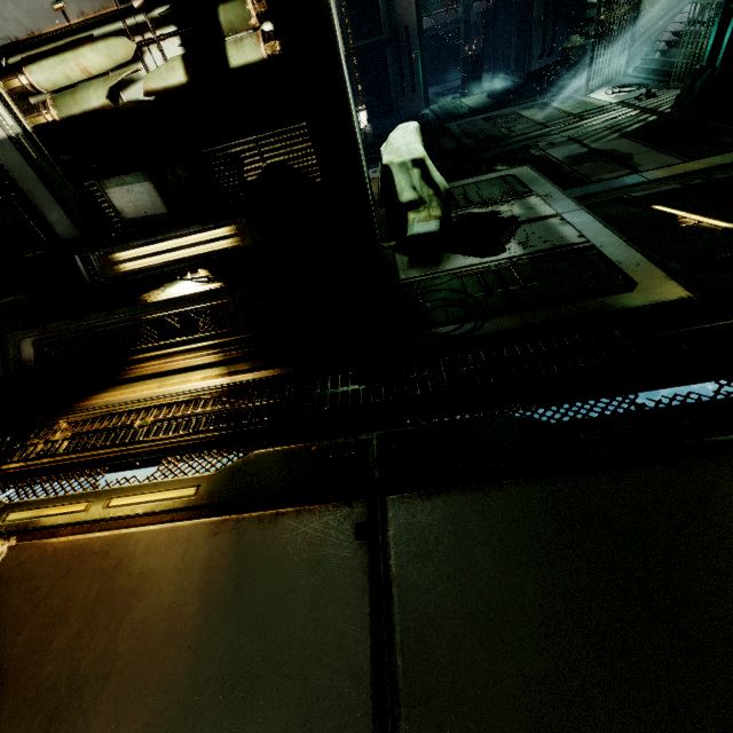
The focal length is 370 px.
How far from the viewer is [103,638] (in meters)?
1.78

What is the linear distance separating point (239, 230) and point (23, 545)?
2.99 meters

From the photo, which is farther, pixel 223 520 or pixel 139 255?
pixel 139 255

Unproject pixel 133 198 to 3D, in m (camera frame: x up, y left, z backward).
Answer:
(1.69, 2.35, -3.69)

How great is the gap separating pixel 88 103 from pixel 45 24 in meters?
0.63

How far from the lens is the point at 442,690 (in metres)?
1.38

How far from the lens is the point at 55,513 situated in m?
2.36

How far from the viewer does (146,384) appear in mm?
3271

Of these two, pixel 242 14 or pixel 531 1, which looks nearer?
pixel 242 14

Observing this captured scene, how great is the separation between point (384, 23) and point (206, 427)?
581 inches

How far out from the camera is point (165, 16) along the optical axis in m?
3.63

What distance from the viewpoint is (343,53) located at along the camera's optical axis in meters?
3.89

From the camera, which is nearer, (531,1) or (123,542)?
(123,542)

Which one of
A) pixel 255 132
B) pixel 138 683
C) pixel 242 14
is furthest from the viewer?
pixel 255 132

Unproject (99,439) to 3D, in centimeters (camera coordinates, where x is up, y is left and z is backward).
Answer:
(-56, 207, -283)

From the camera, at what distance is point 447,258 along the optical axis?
3719 millimetres

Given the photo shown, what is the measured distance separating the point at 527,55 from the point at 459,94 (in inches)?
98.3

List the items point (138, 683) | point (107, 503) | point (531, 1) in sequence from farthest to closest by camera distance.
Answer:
point (531, 1)
point (107, 503)
point (138, 683)

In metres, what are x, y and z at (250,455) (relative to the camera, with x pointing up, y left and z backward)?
(-0.57, 0.75, -2.36)

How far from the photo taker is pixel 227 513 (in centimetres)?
213

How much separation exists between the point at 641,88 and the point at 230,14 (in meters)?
10.4

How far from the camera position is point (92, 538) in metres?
2.21

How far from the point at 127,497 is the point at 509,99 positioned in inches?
560
